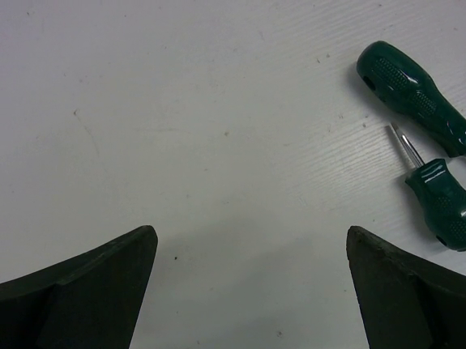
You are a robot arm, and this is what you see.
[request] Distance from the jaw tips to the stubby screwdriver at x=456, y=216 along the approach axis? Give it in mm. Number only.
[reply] 31
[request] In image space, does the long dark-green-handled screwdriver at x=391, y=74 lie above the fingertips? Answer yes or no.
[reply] yes
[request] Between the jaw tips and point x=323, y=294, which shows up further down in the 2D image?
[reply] point x=323, y=294
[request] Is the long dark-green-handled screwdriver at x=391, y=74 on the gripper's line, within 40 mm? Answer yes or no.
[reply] no
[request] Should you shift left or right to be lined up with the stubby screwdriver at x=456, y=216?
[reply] right
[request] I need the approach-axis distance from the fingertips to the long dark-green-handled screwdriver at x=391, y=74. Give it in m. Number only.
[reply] 0.104
